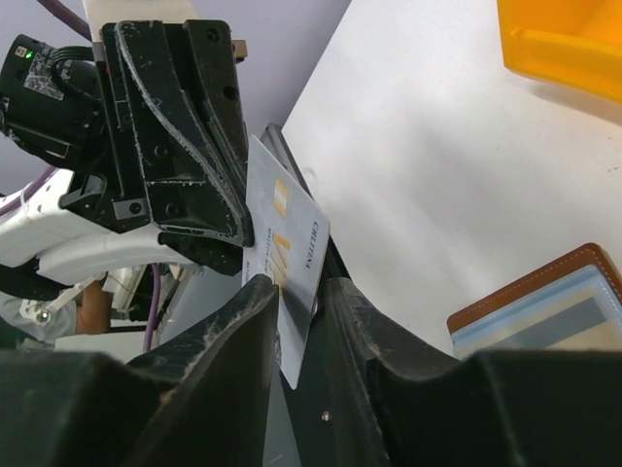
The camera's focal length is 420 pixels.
Hey, which is nearer the camera, the spot at pixel x=30, y=105 or the spot at pixel x=615, y=307? Reply in plain English.
=> The spot at pixel x=615, y=307, I think.
Figure out the depth difference between the spot at pixel x=408, y=96 and the closer spot at pixel x=259, y=337
Round it. Reply in plain English.
=> It's 12 inches farther away.
How far is the spot at pixel x=408, y=96 to the spot at pixel x=17, y=181? Round it. Reply in plain English.
=> Somewhere around 24 inches.
What depth does the camera see the spot at pixel x=17, y=181 at? Round it. Reply in plain English.
=> It's 25 inches away.
depth from camera for the spot at pixel x=36, y=140
Round it. Reply in plain English.
=> Roughly 10 inches.
is the spot at pixel x=8, y=210 closer than 29 inches to the camera
(Y/N)
=> Y
need distance the spot at pixel x=8, y=210 to the spot at pixel x=36, y=140
Round it. Reply in plain English.
=> It's about 8 inches.
